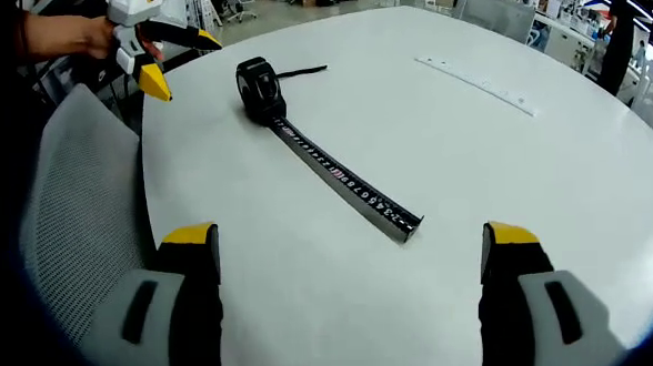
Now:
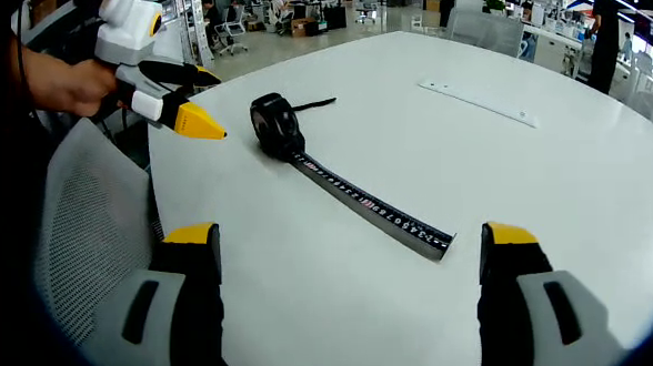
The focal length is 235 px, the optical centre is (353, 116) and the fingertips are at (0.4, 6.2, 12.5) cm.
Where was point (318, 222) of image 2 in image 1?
[291, 192]
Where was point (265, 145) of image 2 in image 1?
[249, 109]
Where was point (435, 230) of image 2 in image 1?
[403, 209]
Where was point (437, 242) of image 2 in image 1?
[403, 222]
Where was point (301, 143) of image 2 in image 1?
[282, 108]
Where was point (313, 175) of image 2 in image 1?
[289, 141]
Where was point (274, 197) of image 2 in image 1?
[251, 163]
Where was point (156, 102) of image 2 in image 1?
[130, 60]
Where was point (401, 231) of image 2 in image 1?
[368, 207]
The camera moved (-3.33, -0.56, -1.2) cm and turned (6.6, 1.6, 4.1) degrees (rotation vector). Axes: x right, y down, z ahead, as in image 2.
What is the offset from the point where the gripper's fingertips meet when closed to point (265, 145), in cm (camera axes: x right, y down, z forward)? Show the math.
Match in image 1: (249, 109)
Lens distortion: too large to triangulate
Depth by eye ~ 33.8 cm
Right of the camera ~ -13.2 cm
Down from the camera ~ 4.5 cm
Offset = (right, down, depth) - fingertips = (-13.2, 4.5, 33.8) - (0.4, 6.2, 12.5) = (-13.6, -1.7, 21.3) cm
Between the fingers? no
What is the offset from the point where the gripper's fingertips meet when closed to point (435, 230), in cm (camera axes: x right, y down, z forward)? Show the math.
Match in image 1: (403, 209)
Lens distortion: too large to triangulate
Depth by eye ~ 20.7 cm
Right of the camera ~ 8.4 cm
Down from the camera ~ 11.5 cm
Offset = (right, down, depth) - fingertips = (8.4, 11.5, 20.7) - (0.4, 6.2, 12.5) = (8.0, 5.3, 8.2) cm
Between the fingers? no
